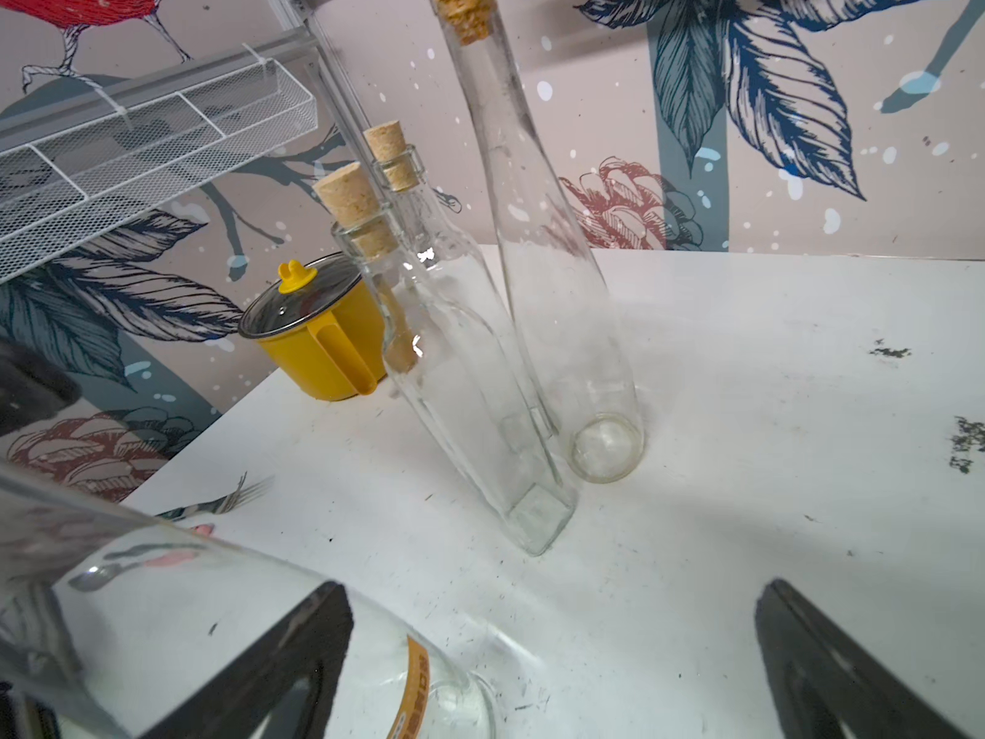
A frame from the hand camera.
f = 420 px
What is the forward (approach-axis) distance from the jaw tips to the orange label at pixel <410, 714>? 3 cm.
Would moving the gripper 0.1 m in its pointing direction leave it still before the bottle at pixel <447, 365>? Yes.
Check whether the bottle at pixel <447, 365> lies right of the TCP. No.
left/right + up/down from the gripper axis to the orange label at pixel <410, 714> Move 6 cm left and 11 cm down.
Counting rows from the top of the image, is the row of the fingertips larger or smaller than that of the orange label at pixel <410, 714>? The row number is smaller for the fingertips.
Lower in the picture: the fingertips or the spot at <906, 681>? The spot at <906, 681> is lower in the picture.
